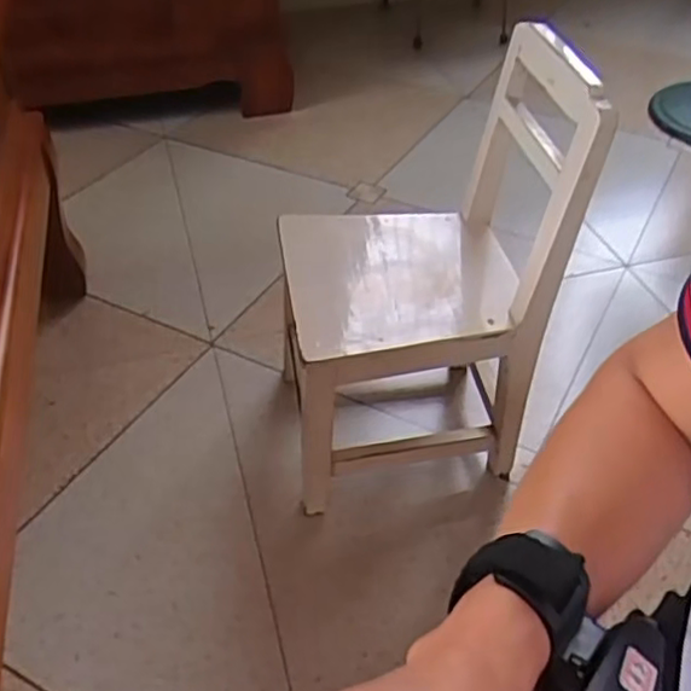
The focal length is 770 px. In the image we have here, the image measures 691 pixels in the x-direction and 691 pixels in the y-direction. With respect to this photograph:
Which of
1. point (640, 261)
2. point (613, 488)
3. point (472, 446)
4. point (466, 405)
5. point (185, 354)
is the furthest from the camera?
point (640, 261)

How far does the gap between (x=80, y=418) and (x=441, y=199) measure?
912 millimetres

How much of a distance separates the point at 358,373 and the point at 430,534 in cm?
28.5

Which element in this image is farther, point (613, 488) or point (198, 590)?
point (198, 590)

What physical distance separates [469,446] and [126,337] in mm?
639

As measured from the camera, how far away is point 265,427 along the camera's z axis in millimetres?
1200

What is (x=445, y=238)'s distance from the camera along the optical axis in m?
1.100

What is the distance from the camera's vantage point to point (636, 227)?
5.538 feet

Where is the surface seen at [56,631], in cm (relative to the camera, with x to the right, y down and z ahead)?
(-34.7, 34.2, 93.8)

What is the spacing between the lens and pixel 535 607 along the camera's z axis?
0.304m

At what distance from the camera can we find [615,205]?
5.700ft

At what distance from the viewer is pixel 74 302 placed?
1.399m

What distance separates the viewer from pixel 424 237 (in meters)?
1.097

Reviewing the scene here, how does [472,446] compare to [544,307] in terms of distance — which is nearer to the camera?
[544,307]

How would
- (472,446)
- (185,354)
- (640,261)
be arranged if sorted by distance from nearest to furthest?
(472,446), (185,354), (640,261)

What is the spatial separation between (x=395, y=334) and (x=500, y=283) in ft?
0.509

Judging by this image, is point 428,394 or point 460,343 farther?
point 428,394

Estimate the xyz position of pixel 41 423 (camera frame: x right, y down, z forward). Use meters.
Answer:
(-0.460, 0.118, 1.176)

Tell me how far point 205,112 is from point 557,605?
75.41 inches

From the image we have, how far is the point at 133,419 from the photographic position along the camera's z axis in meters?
1.203

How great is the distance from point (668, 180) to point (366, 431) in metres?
1.095

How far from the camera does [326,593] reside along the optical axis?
0.985 meters

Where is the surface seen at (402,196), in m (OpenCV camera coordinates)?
(0.130, -0.338, 1.729)
